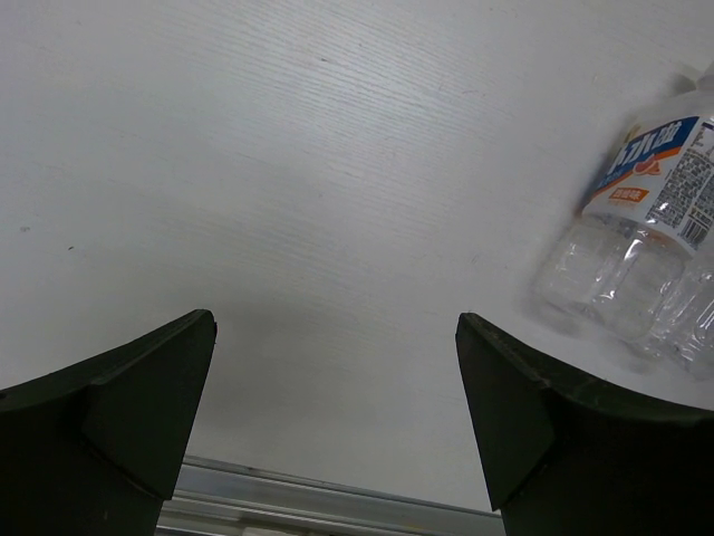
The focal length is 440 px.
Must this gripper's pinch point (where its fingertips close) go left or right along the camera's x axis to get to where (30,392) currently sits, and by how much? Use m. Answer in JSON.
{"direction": "left", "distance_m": 0.053}

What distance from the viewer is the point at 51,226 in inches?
10.78

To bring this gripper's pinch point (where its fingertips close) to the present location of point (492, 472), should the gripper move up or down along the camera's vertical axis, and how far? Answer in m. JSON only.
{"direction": "down", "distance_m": 0.034}

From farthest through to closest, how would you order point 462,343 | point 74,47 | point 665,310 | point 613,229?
1. point 665,310
2. point 613,229
3. point 74,47
4. point 462,343

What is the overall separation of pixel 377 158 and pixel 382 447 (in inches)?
8.61

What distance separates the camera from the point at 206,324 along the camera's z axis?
14.9 cm

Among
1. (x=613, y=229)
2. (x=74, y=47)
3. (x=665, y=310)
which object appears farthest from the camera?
(x=665, y=310)

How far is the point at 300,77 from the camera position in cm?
27.7

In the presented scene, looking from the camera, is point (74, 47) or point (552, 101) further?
point (552, 101)

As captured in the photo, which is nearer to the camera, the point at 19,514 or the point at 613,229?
the point at 19,514

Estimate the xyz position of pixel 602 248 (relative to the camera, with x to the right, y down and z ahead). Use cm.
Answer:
(17.2, -1.6, 29.4)

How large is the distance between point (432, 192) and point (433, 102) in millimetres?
60

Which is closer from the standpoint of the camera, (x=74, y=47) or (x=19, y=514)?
(x=19, y=514)

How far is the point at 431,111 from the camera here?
29.3 cm

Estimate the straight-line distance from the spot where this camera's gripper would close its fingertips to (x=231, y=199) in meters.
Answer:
0.167

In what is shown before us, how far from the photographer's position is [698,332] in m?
0.317

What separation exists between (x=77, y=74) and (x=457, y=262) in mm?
272

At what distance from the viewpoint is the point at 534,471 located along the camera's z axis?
8.6cm

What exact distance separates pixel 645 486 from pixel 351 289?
25.8cm

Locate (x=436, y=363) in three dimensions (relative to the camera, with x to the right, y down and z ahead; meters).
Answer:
(0.067, 0.069, 0.333)

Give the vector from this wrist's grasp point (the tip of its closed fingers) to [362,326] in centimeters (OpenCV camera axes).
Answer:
(1.5, 2.3, 16.9)

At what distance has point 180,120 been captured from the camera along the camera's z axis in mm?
272

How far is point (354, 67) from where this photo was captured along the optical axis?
28.0 cm

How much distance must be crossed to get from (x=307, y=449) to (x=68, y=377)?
0.888 ft

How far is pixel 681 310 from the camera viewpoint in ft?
1.049

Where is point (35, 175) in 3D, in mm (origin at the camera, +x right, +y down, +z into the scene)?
(-193, -59, 267)

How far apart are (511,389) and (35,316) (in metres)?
0.305
